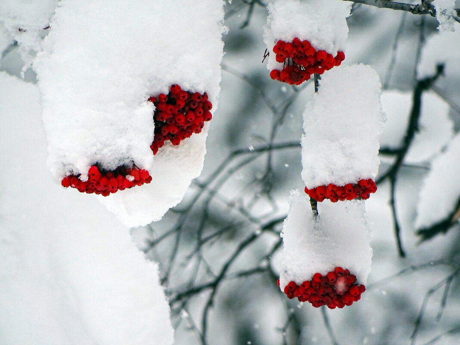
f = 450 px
point-to-point distance the bright red fruit at (107, 180)–point (340, 113): 11 inches
point (60, 91) depth: 20 inches
the bright red fruit at (107, 180) observed depth: 20 inches
straight-line distance point (139, 80) to point (60, 91): 4 inches
point (89, 100) distance from viewpoint: 20 inches
camera-to-point (340, 113) distance: 22 inches
depth of point (139, 80): 21 inches
